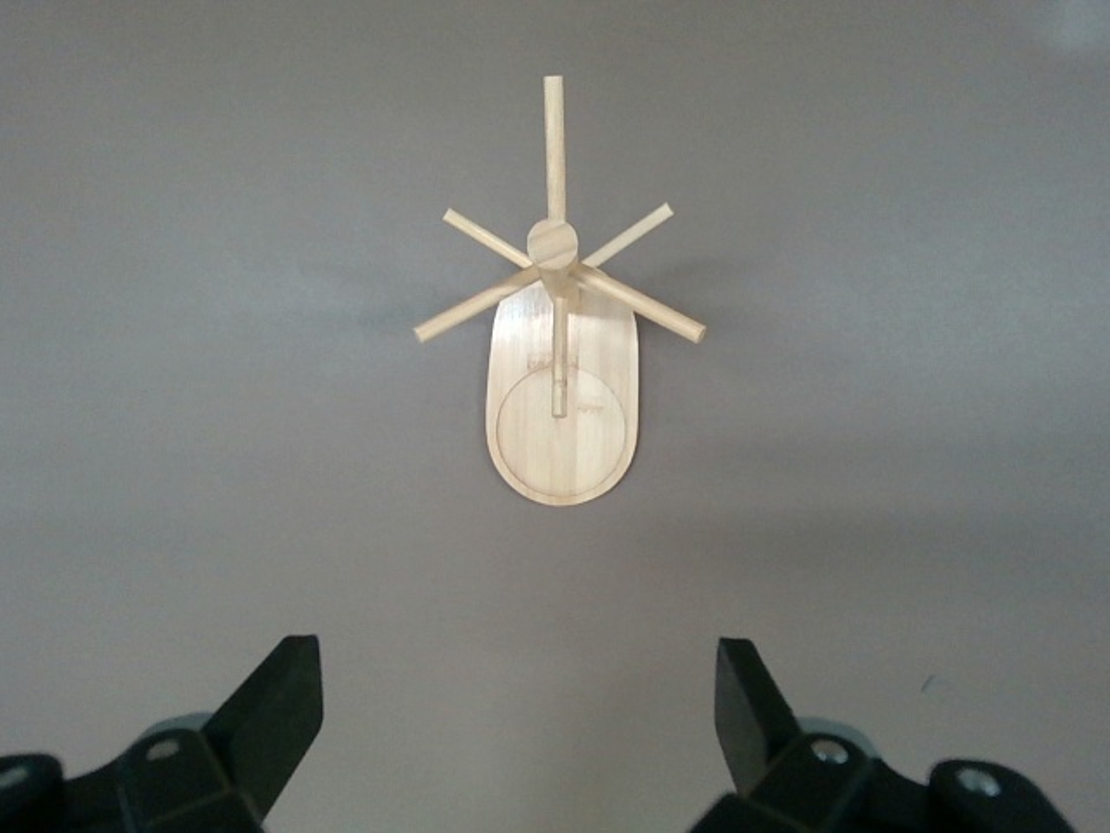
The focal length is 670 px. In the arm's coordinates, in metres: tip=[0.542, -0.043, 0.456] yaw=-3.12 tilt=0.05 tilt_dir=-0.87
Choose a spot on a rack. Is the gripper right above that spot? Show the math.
Rack: at (561, 373)
Where the gripper would land: (564, 465)
Offset right in the image ≈ 0.000 m
Offset up in the image ≈ 0.083 m
Image right, in the arm's axes = (cos(yaw), sin(yaw)) = (cos(-3.12), sin(-3.12)) = (-1.000, -0.022)
Image up, in the arm's axes = (-sin(yaw), cos(yaw)) = (0.022, -1.000)
Move = offset right * image right + offset up * image up = 0.000 * (-1.000, -0.022) + 0.083 * (0.022, -1.000) = (0.002, -0.083) m
Target = tip + move = (0.542, -0.043) + (0.002, -0.083) = (0.544, -0.126) m
Distance to move = sqrt(0.002^2 + (-0.083)^2) = 0.083 m
Lined up (within 0.02 m)? 0.083 >= 0.02, so no
